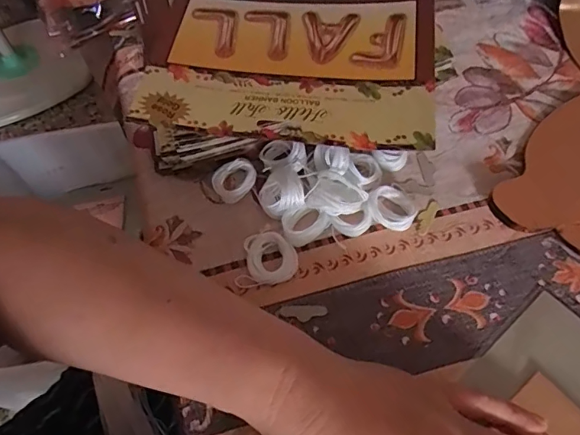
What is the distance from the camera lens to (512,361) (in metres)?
0.264

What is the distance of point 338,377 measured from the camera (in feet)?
0.735

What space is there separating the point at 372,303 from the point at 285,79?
0.160 metres

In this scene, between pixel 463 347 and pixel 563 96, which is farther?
pixel 563 96

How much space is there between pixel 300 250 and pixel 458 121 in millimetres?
159

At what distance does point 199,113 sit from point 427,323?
19.5 centimetres

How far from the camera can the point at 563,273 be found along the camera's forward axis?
28.8 cm

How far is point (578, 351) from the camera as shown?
26.5cm

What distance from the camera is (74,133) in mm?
900

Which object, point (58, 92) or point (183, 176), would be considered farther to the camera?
point (58, 92)

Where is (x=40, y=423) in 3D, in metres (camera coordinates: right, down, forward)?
(-0.219, 0.180, 0.405)

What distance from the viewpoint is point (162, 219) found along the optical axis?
0.311 metres

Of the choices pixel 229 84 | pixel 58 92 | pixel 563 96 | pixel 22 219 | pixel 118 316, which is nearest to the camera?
pixel 118 316

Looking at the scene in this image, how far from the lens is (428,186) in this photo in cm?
32.0

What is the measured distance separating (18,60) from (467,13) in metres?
1.285

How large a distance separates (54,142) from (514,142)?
84.3 centimetres

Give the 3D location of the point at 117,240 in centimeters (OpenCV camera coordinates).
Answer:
(-9.9, 1.3, 26.5)

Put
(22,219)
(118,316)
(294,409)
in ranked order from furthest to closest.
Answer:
1. (22,219)
2. (118,316)
3. (294,409)

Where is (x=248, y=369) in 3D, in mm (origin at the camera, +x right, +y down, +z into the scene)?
(-19, 71, 215)

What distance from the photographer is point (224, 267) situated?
296 mm

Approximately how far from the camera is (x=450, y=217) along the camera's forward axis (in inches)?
12.15

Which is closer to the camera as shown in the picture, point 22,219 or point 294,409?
point 294,409

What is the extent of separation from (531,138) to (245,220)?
0.708 feet
